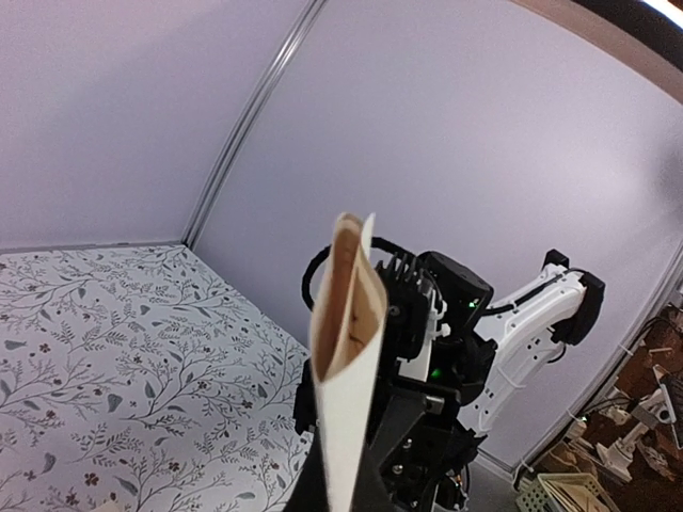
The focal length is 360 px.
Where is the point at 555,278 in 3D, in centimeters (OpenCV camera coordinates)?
(28.3, 3.6, 41.7)

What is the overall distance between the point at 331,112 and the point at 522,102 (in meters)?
0.429

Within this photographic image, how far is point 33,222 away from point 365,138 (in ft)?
2.303

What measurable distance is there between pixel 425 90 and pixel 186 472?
2.651ft

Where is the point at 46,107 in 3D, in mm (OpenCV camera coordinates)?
(-465, -229, 419)

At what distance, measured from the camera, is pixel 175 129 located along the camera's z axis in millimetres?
700

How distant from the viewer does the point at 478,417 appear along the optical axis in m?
0.486

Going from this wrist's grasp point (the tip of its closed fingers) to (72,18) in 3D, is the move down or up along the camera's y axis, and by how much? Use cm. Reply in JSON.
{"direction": "up", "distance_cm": 40.3}

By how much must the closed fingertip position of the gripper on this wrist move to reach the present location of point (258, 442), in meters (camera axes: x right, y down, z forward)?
(-0.114, 0.220, 0.368)

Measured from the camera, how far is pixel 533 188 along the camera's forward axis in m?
0.661

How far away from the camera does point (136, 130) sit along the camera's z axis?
611 millimetres

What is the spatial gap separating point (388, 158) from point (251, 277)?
1.452 ft

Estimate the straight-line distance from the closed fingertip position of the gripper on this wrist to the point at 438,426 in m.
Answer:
0.136

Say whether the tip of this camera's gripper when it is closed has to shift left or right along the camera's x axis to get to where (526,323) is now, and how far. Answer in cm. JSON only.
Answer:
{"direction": "right", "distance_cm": 21.1}

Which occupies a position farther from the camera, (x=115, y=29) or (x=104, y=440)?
(x=115, y=29)

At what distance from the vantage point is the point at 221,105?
77.6cm

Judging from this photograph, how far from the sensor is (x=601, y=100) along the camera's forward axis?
59.1cm

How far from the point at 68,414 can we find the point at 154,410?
118 millimetres

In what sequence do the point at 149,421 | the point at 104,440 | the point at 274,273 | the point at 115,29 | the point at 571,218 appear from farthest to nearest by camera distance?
the point at 274,273 > the point at 571,218 > the point at 115,29 > the point at 149,421 > the point at 104,440

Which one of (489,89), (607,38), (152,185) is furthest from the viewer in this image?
(607,38)

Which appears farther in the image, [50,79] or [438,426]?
[50,79]

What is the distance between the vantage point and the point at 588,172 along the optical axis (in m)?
0.615

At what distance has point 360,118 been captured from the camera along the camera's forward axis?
78.1cm

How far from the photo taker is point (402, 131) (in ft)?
2.458

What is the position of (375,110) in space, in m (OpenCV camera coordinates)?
(0.082, -0.314, 0.768)

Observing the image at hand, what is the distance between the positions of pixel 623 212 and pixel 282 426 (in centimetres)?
76.5

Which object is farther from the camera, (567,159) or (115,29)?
(567,159)
